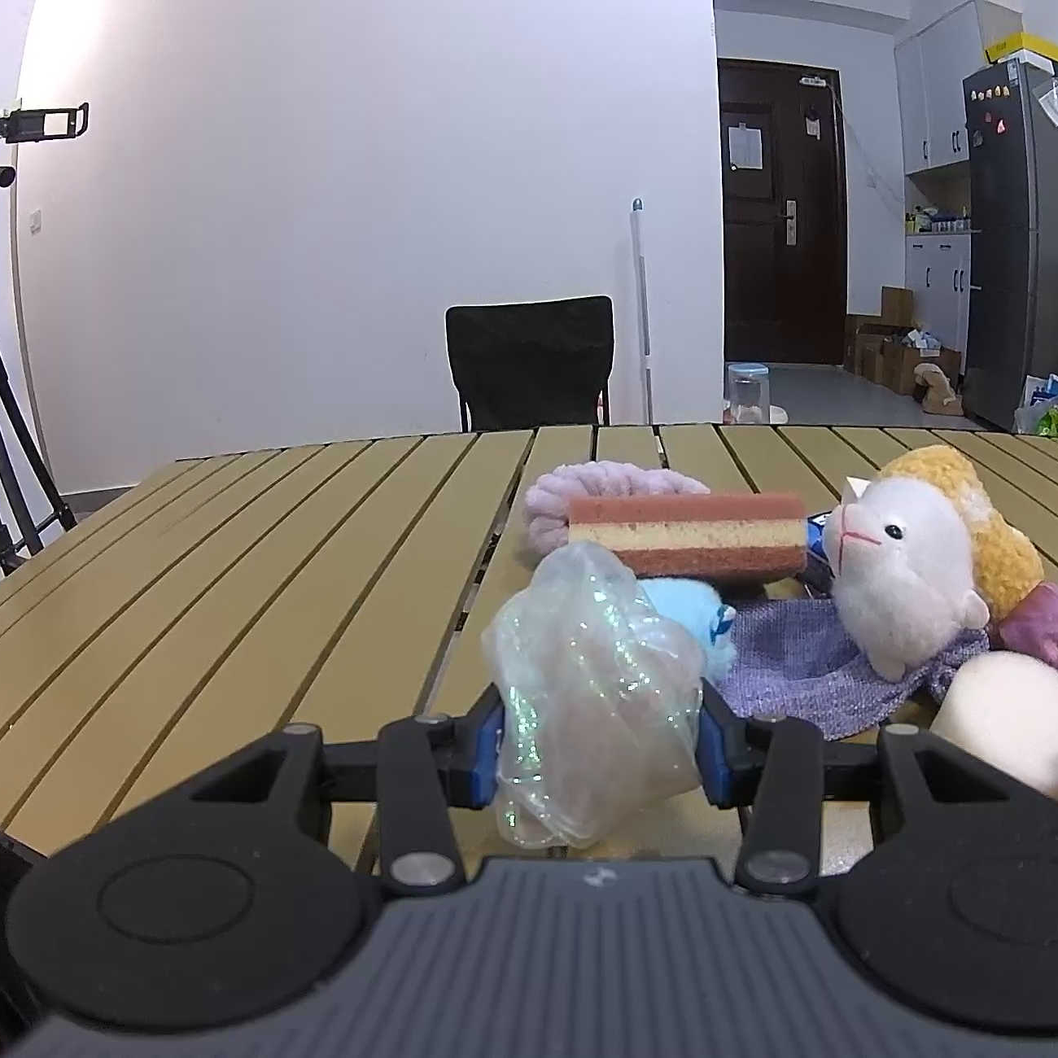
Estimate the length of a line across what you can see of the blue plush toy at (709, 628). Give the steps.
Real size ≈ 3.9 cm
Opposite edges: (672, 578), (733, 661)
Size in the image = √((733 − 672)² + (661 − 578)²) = 103 px
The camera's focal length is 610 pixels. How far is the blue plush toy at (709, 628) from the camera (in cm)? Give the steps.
Depth = focal length × real size ÷ size in the image = 610 × 3.9 ÷ 103 = 23.1 cm
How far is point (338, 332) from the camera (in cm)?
167.9
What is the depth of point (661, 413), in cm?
179.3
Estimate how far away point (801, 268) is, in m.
3.625
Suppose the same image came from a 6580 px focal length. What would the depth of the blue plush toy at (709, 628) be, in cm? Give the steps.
Depth = focal length × real size ÷ size in the image = 6580 × 3.9 ÷ 103 = 249.1 cm
